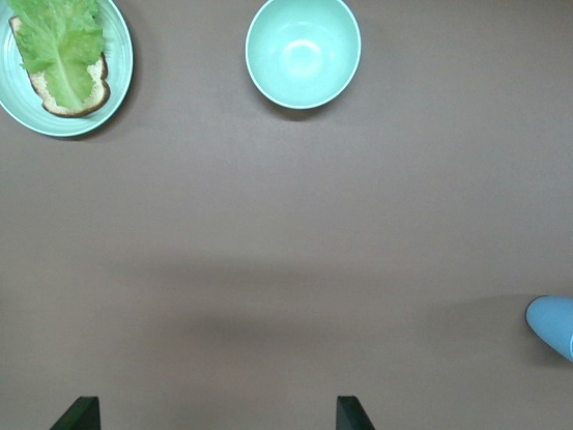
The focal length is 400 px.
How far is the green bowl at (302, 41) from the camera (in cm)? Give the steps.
Actual size ≈ 13.7 cm
Opposite edges: (246, 54), (360, 54)
Size in pixels = 360 - 246 = 114 px
Distance = focal length × actual size / size in pixels = 400 × 13.7 / 114 = 48.1 cm
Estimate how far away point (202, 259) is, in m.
0.58
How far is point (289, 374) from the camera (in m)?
0.60
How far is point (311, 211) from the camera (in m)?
0.56
